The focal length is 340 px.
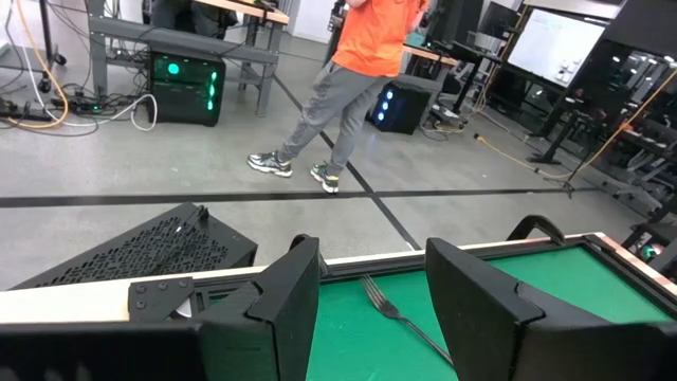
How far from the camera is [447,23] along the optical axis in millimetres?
3576

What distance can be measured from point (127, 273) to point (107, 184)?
1.300 metres

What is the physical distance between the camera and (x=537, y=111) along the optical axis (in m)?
5.105

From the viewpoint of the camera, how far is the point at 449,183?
294.0 centimetres

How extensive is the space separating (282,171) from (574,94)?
3.567 m

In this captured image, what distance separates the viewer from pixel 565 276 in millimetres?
683

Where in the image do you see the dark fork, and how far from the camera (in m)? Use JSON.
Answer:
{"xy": [397, 316], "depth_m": 0.449}

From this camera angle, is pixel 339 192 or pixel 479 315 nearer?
pixel 479 315

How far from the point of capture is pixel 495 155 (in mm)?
3971

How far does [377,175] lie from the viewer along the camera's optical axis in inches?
105.60

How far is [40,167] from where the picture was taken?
1675mm

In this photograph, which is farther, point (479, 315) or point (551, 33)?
point (551, 33)

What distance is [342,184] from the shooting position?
239.6cm

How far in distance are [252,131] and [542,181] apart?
307.3 cm

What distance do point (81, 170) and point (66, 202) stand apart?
267mm

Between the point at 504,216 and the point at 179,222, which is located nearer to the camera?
the point at 179,222

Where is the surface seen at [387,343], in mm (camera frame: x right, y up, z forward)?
(56, -182, 417)

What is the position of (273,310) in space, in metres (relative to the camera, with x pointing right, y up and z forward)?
(-0.013, -0.021, 0.063)
